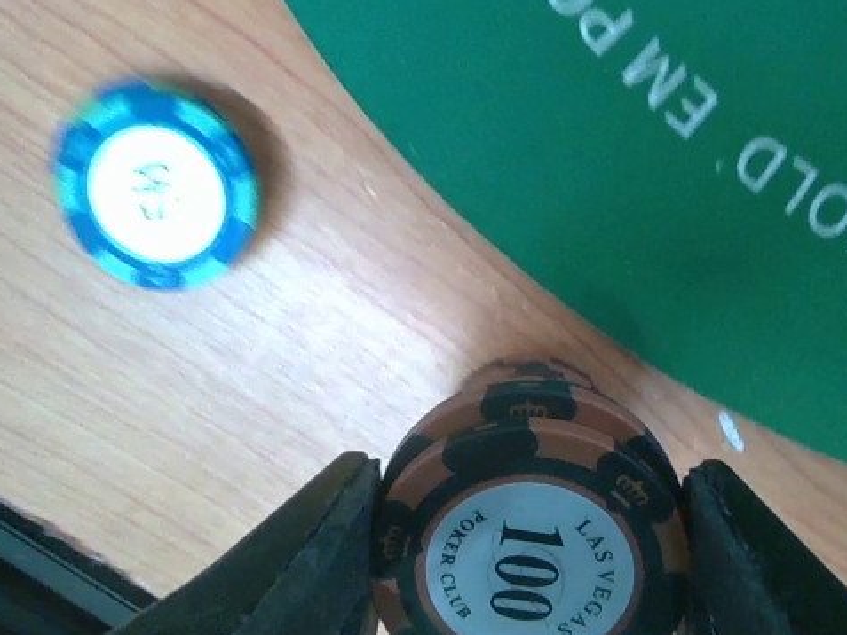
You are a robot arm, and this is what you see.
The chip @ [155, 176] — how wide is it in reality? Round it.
Somewhere near 4 cm.
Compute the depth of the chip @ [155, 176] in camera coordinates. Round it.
Somewhere near 14 cm.
